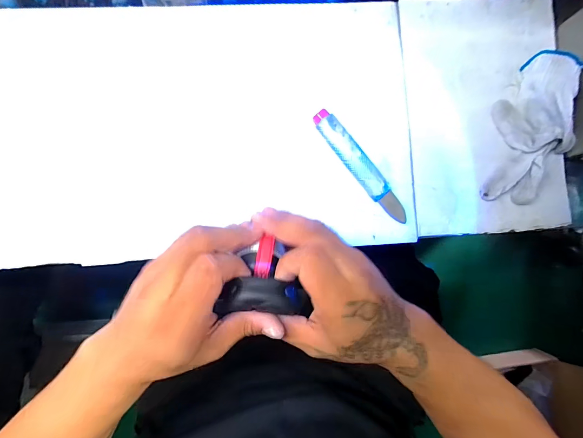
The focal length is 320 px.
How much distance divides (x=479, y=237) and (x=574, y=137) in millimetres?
770

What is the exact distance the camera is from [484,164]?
1.283 feet

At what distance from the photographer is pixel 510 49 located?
0.398m

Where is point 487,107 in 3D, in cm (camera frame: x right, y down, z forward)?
(24.4, -13.8, 39.4)

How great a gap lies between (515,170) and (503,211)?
0.165 feet

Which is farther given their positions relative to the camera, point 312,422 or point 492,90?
point 492,90

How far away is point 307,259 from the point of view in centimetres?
22.9

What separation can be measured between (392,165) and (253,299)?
0.795 feet

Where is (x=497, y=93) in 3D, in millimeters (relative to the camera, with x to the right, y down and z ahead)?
(257, -154, 392)

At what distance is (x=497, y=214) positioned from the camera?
1.271 feet

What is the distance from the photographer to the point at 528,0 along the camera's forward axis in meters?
0.398

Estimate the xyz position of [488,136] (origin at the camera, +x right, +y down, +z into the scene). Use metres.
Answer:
(0.246, -0.102, 0.393)

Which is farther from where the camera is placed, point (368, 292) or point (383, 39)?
point (383, 39)

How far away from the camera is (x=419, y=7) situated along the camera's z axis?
39.9 centimetres

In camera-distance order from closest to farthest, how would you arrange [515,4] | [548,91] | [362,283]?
[362,283]
[548,91]
[515,4]

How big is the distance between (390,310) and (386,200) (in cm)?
16.7

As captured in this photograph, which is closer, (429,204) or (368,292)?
(368,292)

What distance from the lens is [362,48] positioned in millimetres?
397

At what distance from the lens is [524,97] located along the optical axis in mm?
377

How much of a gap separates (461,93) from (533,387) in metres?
1.274

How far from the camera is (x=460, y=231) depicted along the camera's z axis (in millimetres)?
391

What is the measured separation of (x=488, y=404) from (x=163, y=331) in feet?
0.934

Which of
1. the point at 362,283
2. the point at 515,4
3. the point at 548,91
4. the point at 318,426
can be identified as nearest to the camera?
the point at 362,283
